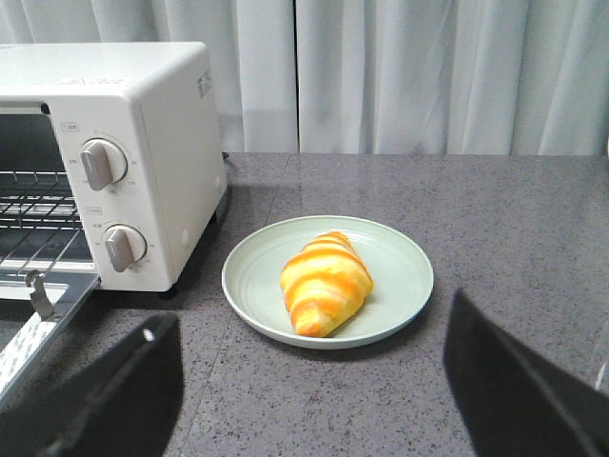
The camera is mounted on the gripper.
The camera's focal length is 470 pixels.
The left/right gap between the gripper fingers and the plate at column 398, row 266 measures 9.0 cm right.
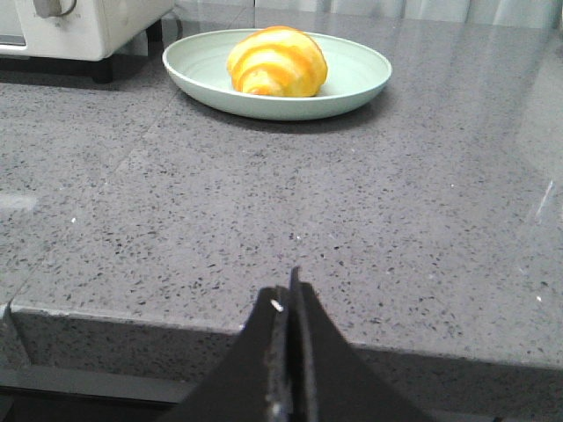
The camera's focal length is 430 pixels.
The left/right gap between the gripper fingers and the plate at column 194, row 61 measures 8.3 cm left.
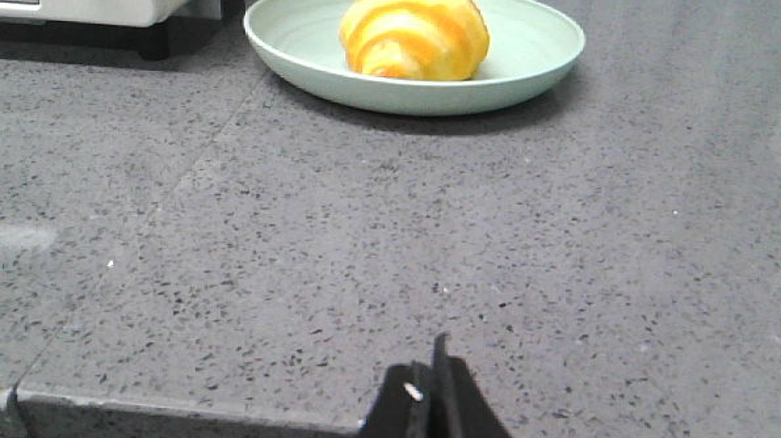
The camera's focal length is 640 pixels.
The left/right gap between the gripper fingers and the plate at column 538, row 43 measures 7.1 cm right.
